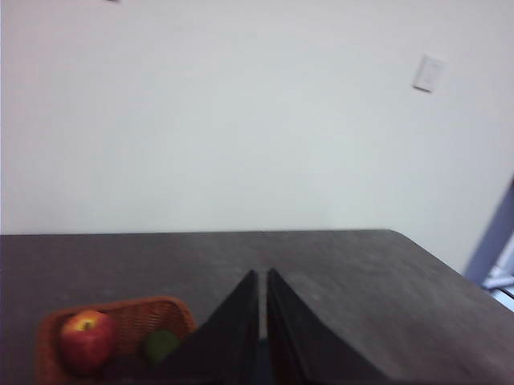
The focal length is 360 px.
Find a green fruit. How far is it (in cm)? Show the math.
Location: (159, 342)
Edges: (145, 356), (172, 333)
Apparent size = √((172 - 145)² + (356 - 333)²) = 35 px
Actual size ≈ 4.6 cm
Distance from the camera = focal length × actual size / apparent size = 360 × 4.6 / 35 = 47.3 cm
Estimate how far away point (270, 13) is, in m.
0.742
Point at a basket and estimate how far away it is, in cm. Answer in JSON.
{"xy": [143, 316], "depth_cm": 55.0}
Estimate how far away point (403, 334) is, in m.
0.748
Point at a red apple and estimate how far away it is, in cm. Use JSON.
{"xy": [88, 334], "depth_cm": 44.8}
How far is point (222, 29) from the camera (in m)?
0.712
